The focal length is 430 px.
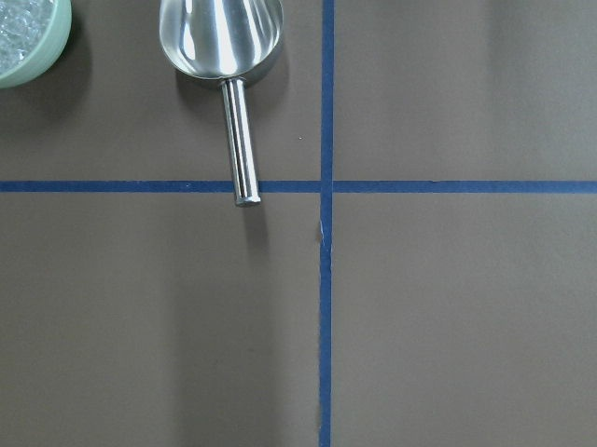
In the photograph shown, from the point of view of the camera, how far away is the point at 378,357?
358 mm

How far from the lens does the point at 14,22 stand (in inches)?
13.34

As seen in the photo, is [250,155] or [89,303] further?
[89,303]

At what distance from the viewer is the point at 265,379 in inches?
14.30

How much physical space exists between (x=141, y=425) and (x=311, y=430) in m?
0.145

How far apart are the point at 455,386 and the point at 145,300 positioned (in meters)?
0.270

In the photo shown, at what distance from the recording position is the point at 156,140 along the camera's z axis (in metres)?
0.371

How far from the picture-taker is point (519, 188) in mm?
354

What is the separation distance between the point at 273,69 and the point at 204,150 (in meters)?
0.090

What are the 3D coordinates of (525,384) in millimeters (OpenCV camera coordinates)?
(185, 133, 352)

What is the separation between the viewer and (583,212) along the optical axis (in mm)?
351

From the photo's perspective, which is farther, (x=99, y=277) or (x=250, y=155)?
(x=99, y=277)

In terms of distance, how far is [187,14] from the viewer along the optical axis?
344 millimetres

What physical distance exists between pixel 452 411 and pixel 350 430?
0.086 meters

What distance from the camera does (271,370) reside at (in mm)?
363

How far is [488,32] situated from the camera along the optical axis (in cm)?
35.7

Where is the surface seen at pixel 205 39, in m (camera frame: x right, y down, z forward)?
(-0.075, -0.146, 0.343)

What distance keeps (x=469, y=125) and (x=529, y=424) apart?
25.0 centimetres

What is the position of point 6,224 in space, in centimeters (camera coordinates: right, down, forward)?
(-25.6, 0.2, 37.7)

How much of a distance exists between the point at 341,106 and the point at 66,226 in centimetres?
25.8
